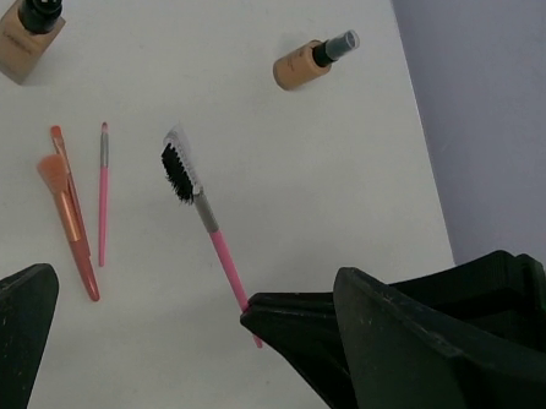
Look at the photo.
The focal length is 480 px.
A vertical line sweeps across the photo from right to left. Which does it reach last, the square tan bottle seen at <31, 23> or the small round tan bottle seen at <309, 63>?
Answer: the square tan bottle
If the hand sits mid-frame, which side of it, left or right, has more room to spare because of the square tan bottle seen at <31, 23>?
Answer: right
